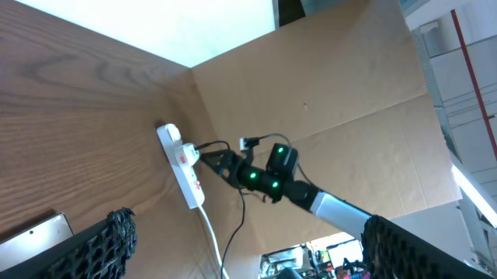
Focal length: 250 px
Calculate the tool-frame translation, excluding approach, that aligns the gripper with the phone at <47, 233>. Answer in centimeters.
Left: 21.4 cm, down: 13.4 cm.
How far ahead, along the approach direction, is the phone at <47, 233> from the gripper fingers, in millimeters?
122 mm.
